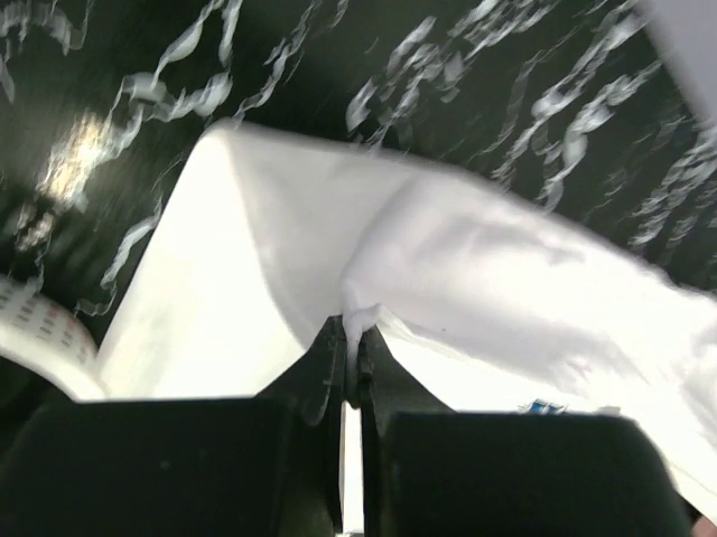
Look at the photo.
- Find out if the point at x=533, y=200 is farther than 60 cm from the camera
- nope
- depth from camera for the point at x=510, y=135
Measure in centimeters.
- 31.6 cm
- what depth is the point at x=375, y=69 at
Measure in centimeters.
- 26.8 cm
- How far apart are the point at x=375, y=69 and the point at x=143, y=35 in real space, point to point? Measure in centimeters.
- 12.9 cm
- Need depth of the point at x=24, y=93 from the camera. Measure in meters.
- 0.215 m
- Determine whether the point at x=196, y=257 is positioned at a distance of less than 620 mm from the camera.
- yep
